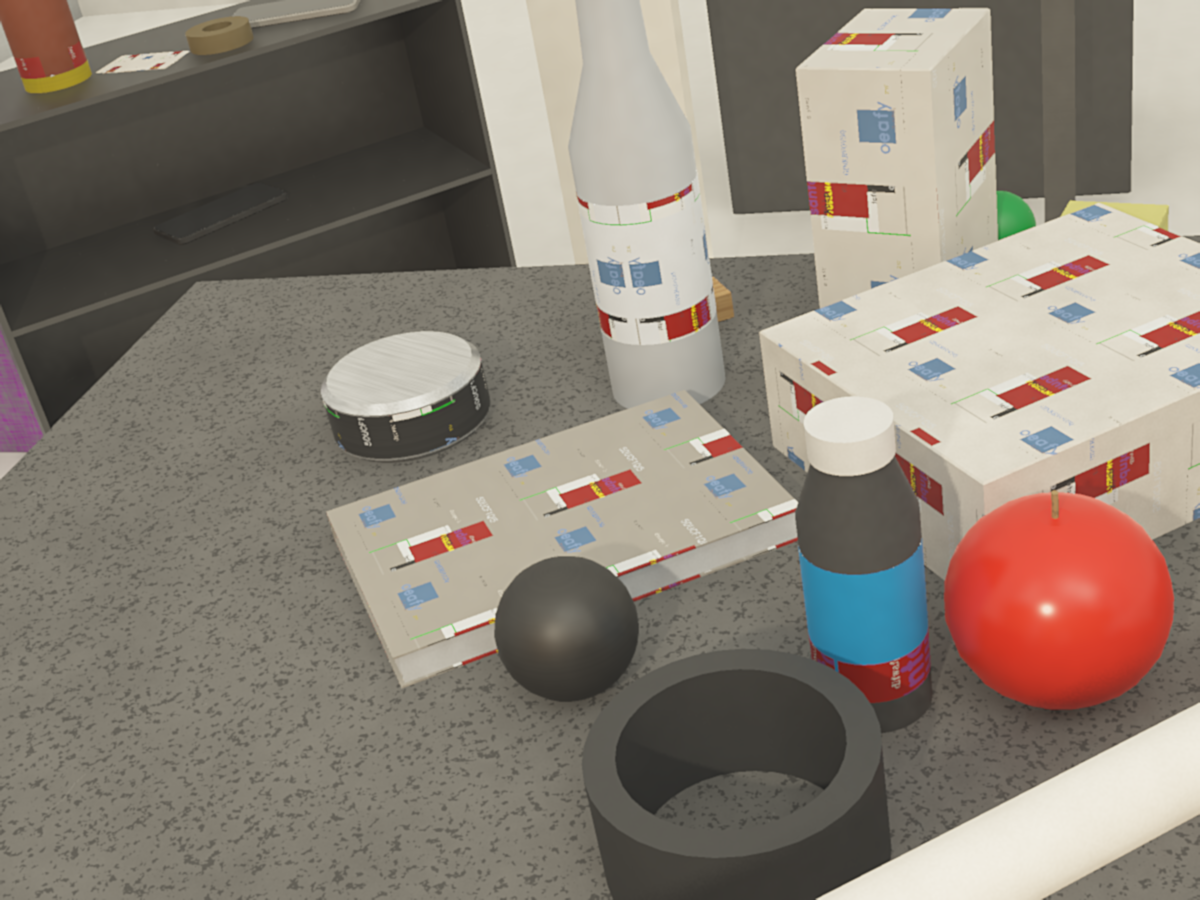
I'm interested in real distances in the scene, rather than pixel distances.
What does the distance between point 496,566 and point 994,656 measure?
227mm

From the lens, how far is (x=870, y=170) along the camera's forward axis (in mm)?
752

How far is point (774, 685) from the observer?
0.538m

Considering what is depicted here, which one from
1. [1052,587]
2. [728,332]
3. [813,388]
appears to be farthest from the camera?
[728,332]

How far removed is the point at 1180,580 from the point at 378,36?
146.9 cm

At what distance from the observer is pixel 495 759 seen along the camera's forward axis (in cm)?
59.2

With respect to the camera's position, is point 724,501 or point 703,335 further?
point 703,335

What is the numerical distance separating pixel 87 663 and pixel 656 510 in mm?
262

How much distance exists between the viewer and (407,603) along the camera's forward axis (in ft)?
2.166

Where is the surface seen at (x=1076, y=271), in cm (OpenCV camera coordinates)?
(22.0, -8.2, 71.5)

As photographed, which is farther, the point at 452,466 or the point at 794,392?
the point at 452,466

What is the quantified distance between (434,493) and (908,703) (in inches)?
10.38

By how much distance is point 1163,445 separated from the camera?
0.618 metres

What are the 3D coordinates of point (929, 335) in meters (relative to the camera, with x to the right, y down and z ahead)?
(0.146, -0.051, 0.687)

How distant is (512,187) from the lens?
9.483ft

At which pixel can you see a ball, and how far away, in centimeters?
(566, 628), 57.9 centimeters

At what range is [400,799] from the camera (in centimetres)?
58.2

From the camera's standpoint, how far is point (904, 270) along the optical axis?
0.772 meters
